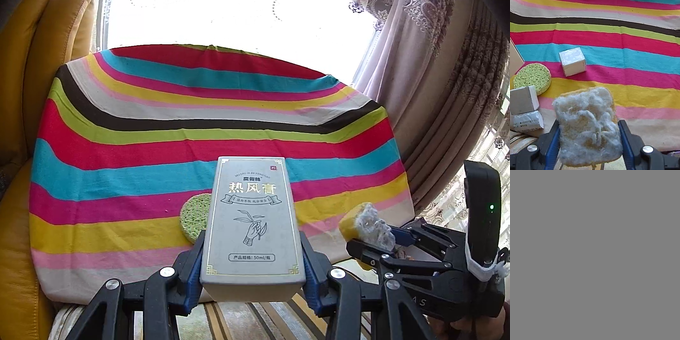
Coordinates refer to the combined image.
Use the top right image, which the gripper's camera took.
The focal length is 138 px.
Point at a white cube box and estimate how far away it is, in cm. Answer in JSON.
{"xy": [573, 61], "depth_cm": 24.3}
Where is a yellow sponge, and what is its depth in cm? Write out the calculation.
Pixel: (589, 126)
Edges: (560, 131), (617, 123)
Size in the image = √((617 − 560)² + (131 − 123)²) = 58 px
Real size ≈ 4.3 cm
Depth = focal length × real size / size in the image = 138 × 4.3 / 58 = 10.2 cm
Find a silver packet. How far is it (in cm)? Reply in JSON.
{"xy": [528, 121], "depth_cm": 18.5}
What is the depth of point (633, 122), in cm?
21.1
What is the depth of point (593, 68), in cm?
27.7
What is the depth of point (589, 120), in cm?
9.6
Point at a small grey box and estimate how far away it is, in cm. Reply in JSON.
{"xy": [523, 101], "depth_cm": 19.3}
